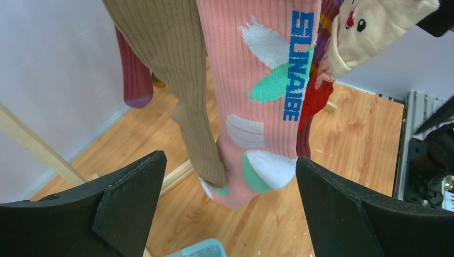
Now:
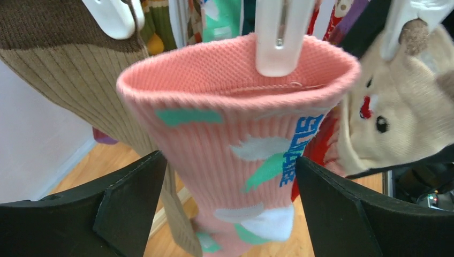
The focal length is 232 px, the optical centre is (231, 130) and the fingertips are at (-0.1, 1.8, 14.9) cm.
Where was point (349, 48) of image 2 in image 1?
out of view
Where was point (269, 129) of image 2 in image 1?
[269, 15]
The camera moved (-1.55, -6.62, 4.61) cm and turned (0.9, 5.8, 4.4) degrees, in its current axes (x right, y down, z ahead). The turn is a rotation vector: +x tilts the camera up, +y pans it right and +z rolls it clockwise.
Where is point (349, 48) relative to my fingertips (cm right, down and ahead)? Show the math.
Match in image 1: out of view, so can't triangulate
Depth ≈ 15.3 cm
Right of the camera = (x - centre x) × depth / focal length = (349 - 231) × 15.3 / 232 = 7.8 cm
Down from the camera = (y - centre y) × depth / focal length = (48 - 130) × 15.3 / 232 = -5.4 cm
From the fingertips = (right, down, depth) - fingertips = (7.8, -5.4, 15.3) - (-0.1, 1.8, 14.9) = (7.9, -7.2, 0.4) cm
Would closing now pinch that exact spot? no
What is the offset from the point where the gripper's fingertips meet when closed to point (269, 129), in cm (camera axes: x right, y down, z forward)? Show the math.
Match in image 1: (269, 15)
Lens distortion: small
With the camera's turn undone = (269, 15) rotated by (-0.9, -5.8, -4.4) degrees = (236, 19)
Shift in y = 19 - 129 = -110 px
Pixels from centre = 19 - 130 = -111 px
Depth = (focal length × move down - pixels from centre × move ahead) / shift = (232 × (-6.62) - (-111) × 4.61) / (-110) = (-1535.84 - (-511.71)) / (-110) = -1024.13 / (-110) = 9.3 cm
Right of the camera = (x - centre x) × depth / focal length = (269 - 231) × 9.3 / 232 = 1.5 cm
Down from the camera = (y - centre y) × depth / focal length = (129 - 130) × 9.3 / 232 = 0.0 cm
From the fingertips = (right, down, depth) - fingertips = (1.5, 0.0, 9.3) - (-0.1, 1.8, 14.9) = (1.6, -1.8, -5.6) cm
Would closing now pinch that exact spot? no
